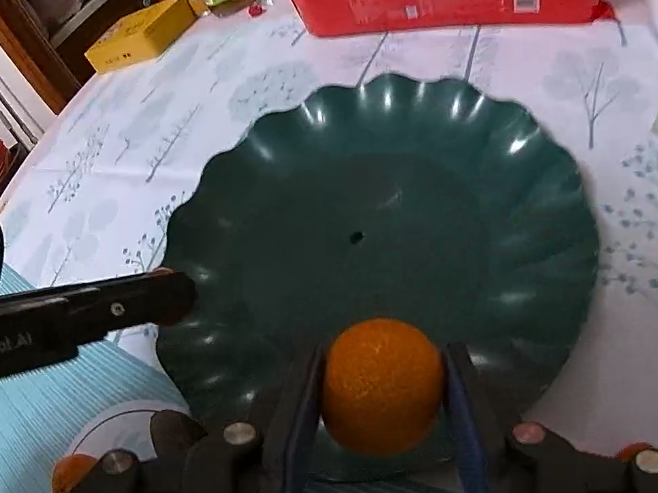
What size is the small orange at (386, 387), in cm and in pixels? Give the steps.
Real size ≈ 3.0 cm
Endpoints: (324, 380), (441, 394)
Size in pixels = √((441 - 324)² + (394 - 380)²) = 118 px
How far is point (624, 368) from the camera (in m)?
0.162
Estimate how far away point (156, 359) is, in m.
0.223
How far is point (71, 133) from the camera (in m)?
0.438
